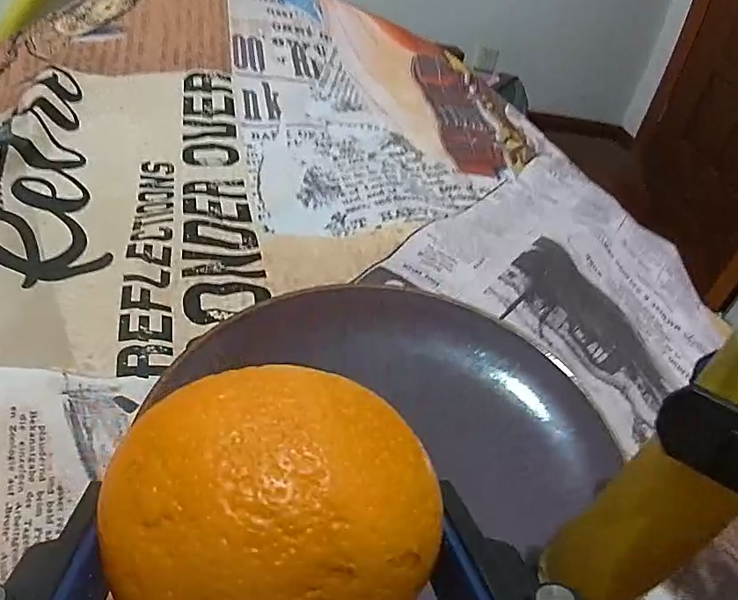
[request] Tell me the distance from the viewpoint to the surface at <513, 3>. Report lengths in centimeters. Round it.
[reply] Approx. 158 cm.
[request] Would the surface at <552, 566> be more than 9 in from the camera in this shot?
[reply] No.
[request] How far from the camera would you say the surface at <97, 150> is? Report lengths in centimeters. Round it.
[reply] Approx. 34 cm.
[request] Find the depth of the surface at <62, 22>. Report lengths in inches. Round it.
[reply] Approx. 18 in.
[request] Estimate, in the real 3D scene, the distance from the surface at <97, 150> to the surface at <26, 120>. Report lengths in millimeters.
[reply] Approx. 59 mm.
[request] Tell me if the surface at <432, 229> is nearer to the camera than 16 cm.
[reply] No.
